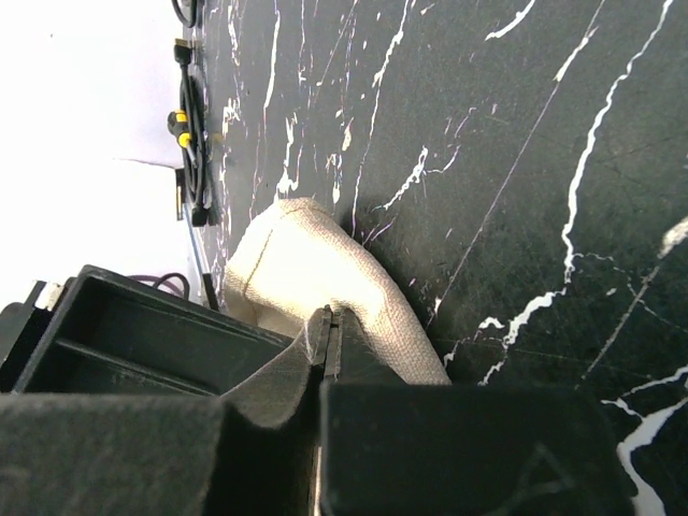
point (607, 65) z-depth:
2.8 in
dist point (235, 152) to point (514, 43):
10.3 in
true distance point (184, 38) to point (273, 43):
13.0 in
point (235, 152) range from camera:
12.8 in
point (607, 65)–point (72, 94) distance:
23.6 in
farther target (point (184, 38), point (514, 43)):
Point (184, 38)
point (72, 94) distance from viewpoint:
21.0 in
